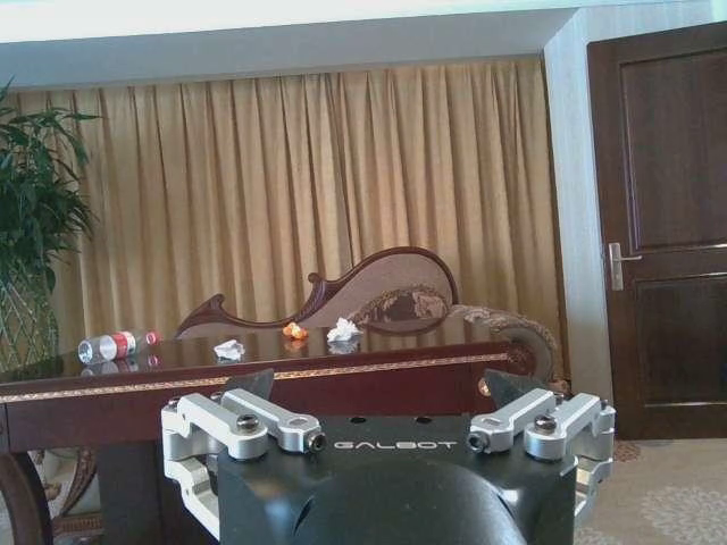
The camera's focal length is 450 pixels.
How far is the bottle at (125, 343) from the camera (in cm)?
112.8
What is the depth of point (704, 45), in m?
2.151
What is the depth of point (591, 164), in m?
2.349
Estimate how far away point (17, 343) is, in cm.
240.8
